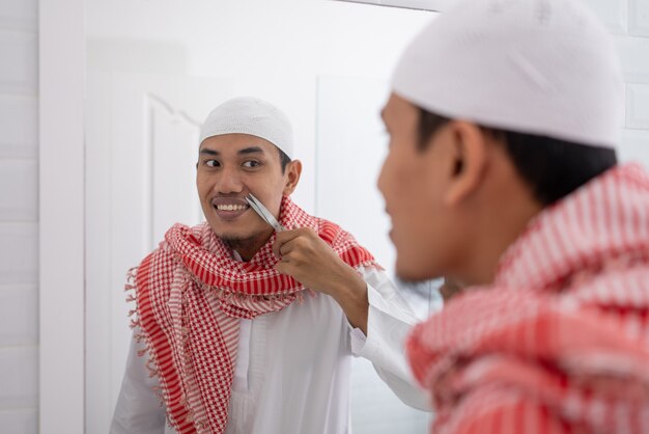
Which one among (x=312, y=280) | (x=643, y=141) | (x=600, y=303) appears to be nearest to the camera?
(x=600, y=303)

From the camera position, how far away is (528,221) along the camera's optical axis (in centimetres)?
40

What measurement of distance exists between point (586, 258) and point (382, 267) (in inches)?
28.1

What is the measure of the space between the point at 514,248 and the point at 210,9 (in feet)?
2.61

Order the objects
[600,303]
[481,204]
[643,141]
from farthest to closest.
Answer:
[643,141] > [481,204] > [600,303]

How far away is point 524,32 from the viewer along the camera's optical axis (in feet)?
1.27

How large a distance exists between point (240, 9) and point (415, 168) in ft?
2.29

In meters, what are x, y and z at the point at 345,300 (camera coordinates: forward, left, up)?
(0.90, -0.03, -0.13)

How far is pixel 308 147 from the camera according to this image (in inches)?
40.4

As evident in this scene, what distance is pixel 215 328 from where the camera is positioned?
3.07ft

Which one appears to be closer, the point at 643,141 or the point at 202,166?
the point at 202,166

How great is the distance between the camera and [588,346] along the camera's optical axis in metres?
0.27

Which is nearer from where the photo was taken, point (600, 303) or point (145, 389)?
point (600, 303)

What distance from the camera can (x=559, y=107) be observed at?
0.38 meters

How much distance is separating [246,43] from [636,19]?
886 mm

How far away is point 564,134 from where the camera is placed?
0.38m

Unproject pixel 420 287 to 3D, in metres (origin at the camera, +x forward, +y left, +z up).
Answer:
(0.91, -0.16, -0.11)

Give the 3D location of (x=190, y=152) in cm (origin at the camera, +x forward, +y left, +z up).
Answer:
(98, 24, 11)

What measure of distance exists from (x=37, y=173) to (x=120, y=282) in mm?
227

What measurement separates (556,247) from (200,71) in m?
0.79

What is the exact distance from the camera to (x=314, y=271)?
0.88 meters

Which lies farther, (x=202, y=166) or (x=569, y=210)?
(x=202, y=166)

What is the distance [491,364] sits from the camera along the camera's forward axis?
0.30 meters
